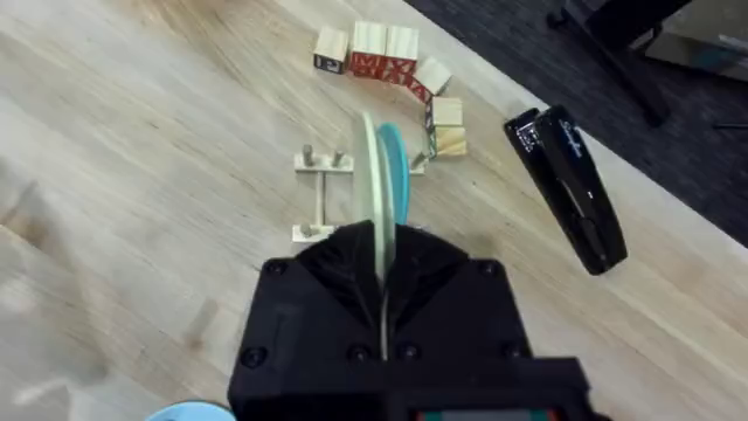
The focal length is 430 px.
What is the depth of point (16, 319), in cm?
36.7
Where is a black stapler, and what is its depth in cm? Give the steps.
Position in the image: (570, 186)
Edges: (529, 110), (619, 261)
Size in pixels = √((619 − 529)² + (261 − 110)²) = 176 px
Physical size ≈ 17.5 cm
Depth = focal length × physical size ÷ size in pixels = 430 × 17.5 ÷ 176 = 42.8 cm
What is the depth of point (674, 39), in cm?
140.0
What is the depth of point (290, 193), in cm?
41.4
